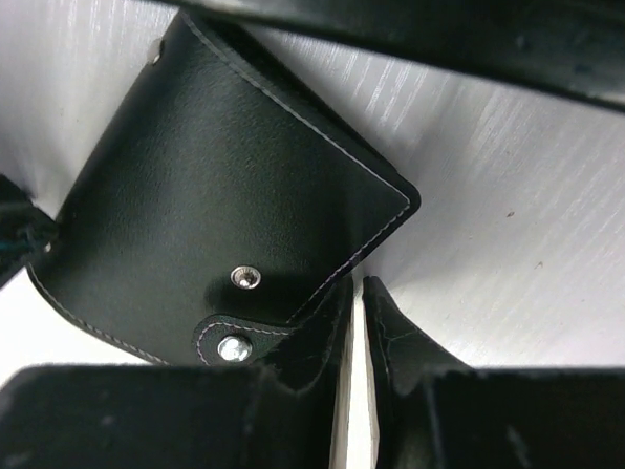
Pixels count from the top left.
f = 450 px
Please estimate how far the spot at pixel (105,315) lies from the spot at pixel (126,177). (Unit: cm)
~5.1 centimetres
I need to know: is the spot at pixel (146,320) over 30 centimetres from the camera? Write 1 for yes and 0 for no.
0
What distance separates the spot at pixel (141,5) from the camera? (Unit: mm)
~121 millimetres
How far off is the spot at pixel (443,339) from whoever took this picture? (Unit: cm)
~15.7 centimetres
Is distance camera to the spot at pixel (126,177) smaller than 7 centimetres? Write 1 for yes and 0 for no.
0
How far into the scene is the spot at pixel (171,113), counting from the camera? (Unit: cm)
~12.2 centimetres
